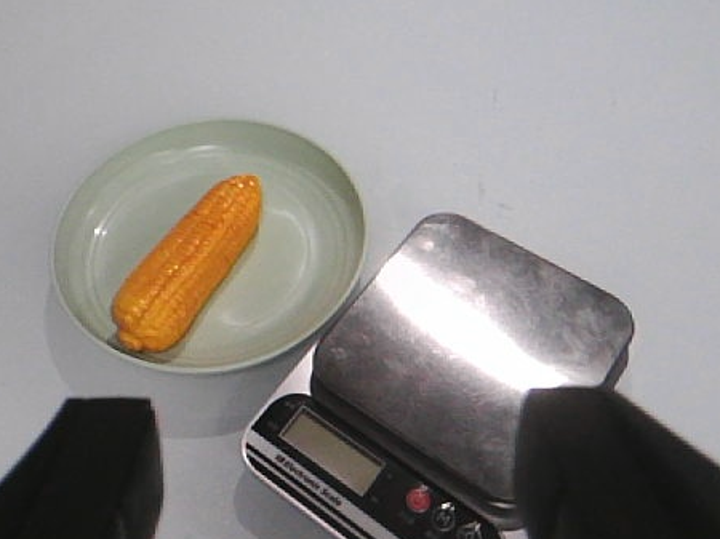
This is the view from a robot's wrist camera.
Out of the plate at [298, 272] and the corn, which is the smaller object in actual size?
The corn.
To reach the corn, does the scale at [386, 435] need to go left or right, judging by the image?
Left.
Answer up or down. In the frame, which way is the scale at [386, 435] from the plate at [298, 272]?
Down.
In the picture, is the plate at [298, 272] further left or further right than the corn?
Right.
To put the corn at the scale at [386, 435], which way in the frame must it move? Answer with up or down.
Down.
